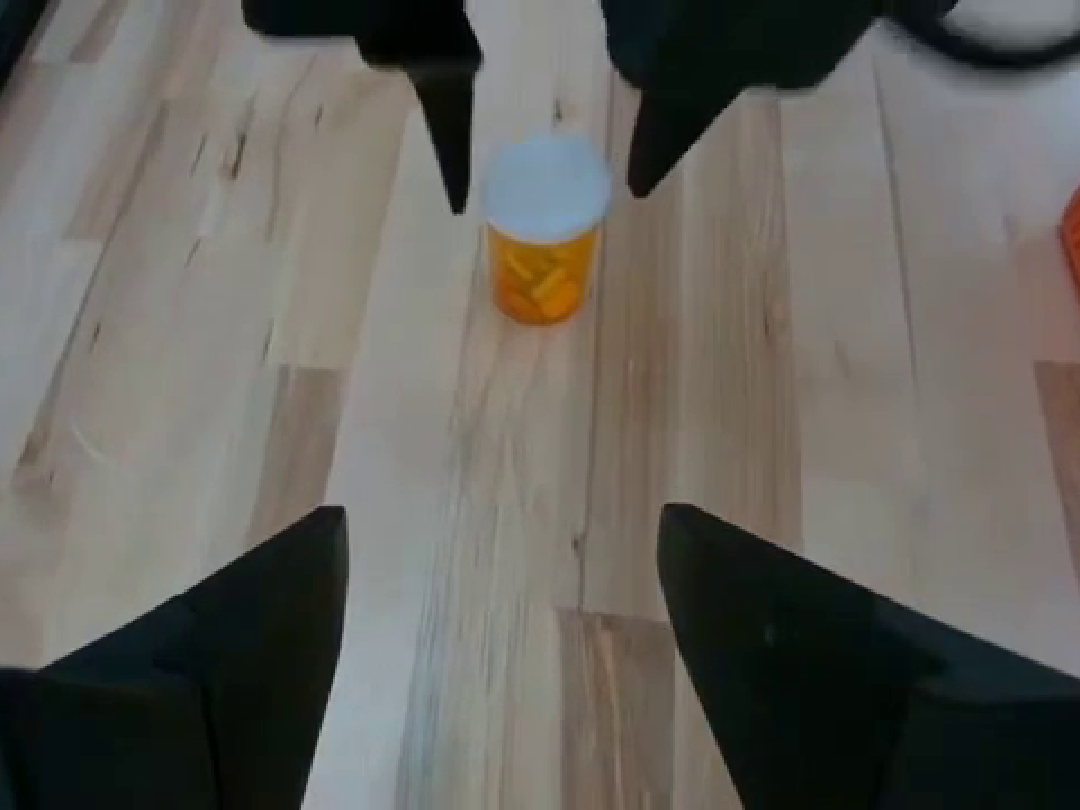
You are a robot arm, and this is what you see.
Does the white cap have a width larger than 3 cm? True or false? True.
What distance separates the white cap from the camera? 25.0 cm.
